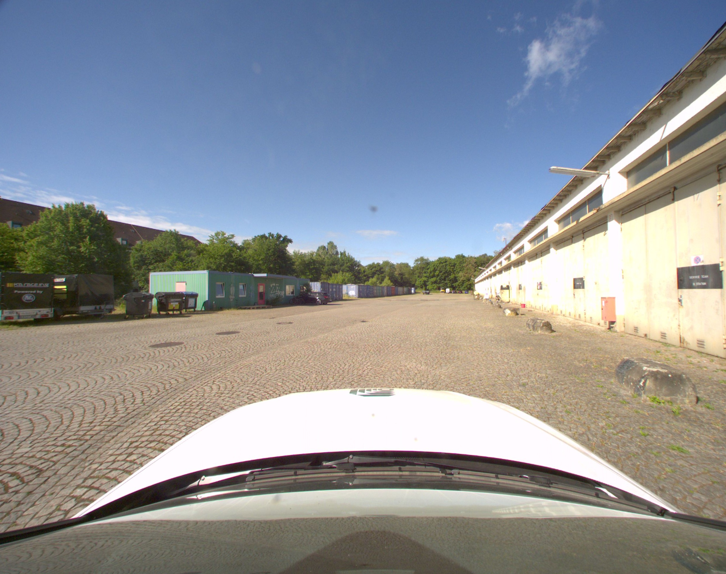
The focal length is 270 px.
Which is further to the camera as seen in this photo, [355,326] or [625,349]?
[355,326]

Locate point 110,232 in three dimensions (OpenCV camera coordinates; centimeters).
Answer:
(-3437, -699, 3620)

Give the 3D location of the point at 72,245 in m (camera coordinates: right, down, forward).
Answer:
(-37.66, -5.00, 34.56)

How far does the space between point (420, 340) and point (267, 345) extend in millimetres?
4476

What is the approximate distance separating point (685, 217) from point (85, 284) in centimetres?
2342

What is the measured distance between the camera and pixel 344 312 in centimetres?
1937

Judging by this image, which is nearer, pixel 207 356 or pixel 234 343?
pixel 207 356

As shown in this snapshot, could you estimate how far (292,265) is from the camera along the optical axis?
65997 mm

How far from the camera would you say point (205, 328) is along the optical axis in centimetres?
1197

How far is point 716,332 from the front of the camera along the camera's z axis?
5.21m

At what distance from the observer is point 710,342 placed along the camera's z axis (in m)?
5.36

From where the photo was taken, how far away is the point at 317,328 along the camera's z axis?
37.8ft

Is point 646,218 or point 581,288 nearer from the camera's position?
point 646,218

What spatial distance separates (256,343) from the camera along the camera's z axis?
8380mm

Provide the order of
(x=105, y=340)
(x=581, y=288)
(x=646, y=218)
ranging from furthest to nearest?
(x=581, y=288), (x=105, y=340), (x=646, y=218)

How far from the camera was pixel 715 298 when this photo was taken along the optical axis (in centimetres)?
524

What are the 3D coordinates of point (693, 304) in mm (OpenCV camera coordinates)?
(6887, 395, 5752)

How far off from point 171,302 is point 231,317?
4.12m

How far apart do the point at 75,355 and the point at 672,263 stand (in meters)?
14.6

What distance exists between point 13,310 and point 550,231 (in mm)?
25494

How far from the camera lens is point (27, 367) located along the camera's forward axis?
578 cm

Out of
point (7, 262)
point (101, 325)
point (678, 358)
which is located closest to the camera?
point (678, 358)

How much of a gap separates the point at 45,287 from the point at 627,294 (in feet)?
76.1
